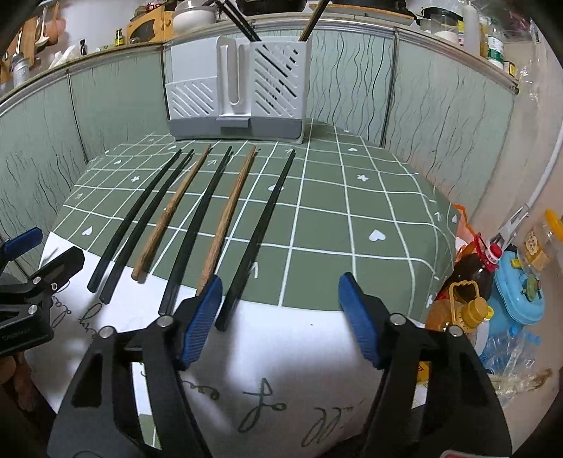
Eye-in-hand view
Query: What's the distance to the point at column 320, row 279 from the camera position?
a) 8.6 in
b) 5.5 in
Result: b
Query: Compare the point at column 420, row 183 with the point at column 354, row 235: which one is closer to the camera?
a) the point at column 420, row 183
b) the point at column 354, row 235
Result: b
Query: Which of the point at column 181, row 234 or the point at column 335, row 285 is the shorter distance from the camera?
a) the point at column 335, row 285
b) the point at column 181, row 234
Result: a
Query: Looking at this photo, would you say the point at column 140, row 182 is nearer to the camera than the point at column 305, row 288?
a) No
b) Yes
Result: a
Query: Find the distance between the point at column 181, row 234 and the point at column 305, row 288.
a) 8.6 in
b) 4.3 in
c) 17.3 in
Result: b
